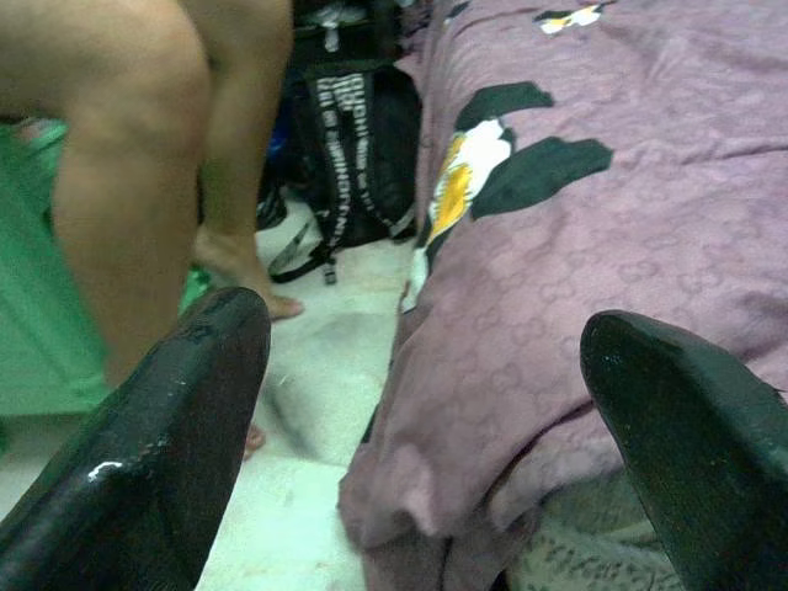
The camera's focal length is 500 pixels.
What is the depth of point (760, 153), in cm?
29.7
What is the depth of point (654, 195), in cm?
26.8
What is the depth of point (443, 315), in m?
0.281
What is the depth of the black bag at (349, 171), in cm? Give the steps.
Real size ≈ 37.0 cm
Edge pixels: (341, 248), (361, 62)
Size in the image = √((361 - 341)² + (248 - 62)²) = 187 px
Depth = focal length · real size / size in the image = 500 · 37.0 / 187 = 98.9 cm
